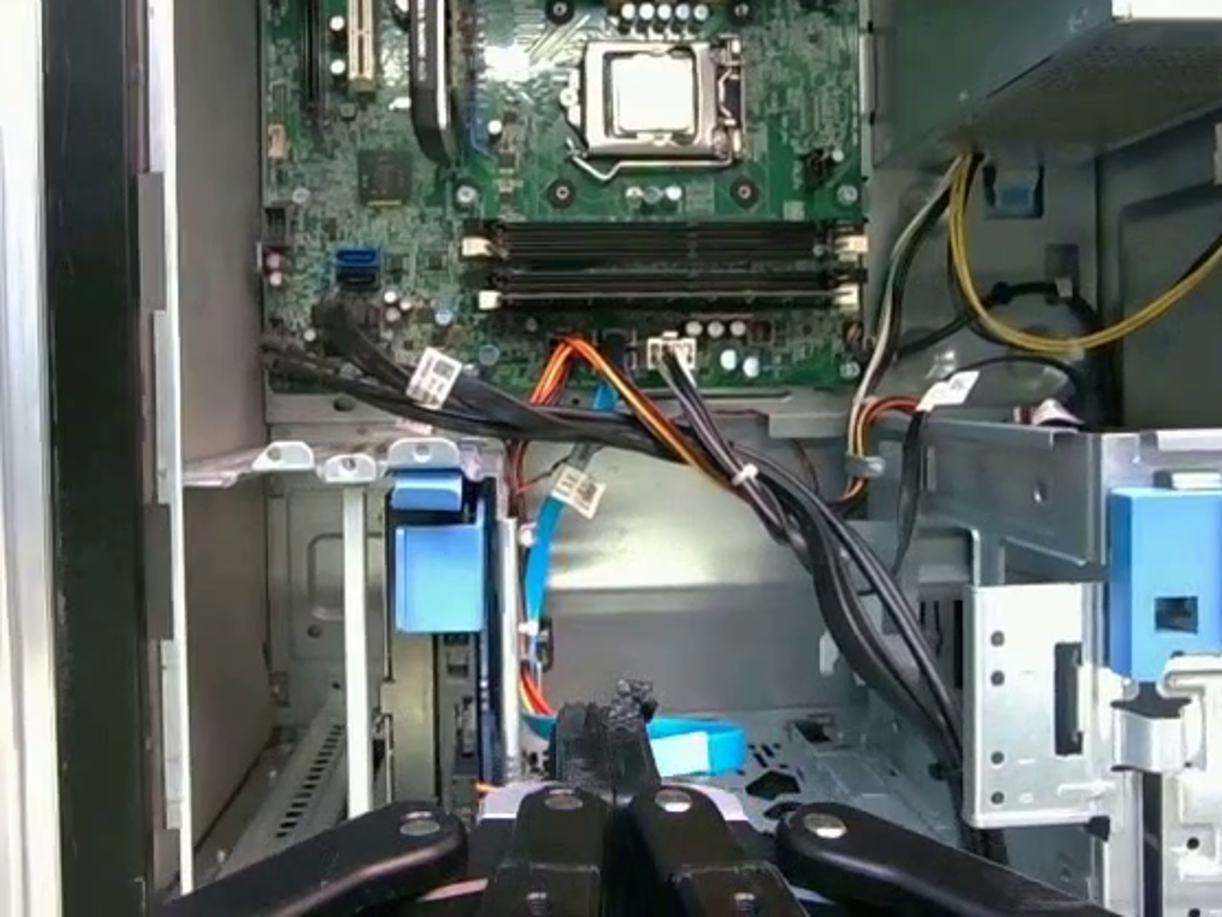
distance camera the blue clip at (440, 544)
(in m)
0.21 metres

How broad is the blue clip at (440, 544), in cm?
2 centimetres

